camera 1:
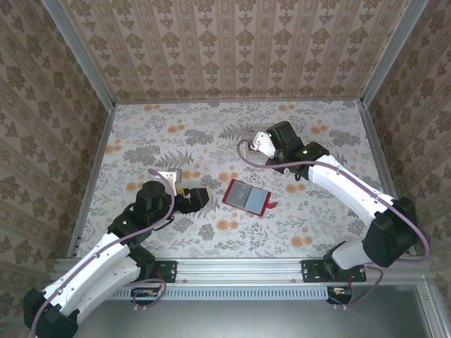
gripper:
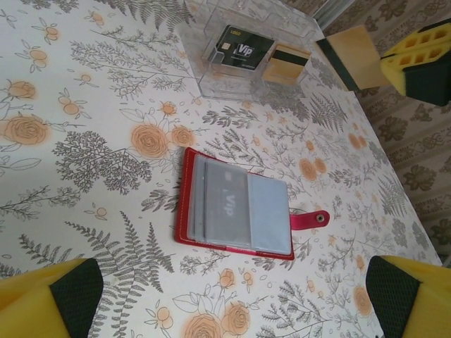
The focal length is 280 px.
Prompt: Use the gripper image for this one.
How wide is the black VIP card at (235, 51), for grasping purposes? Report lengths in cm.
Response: Something like 5.2 cm.

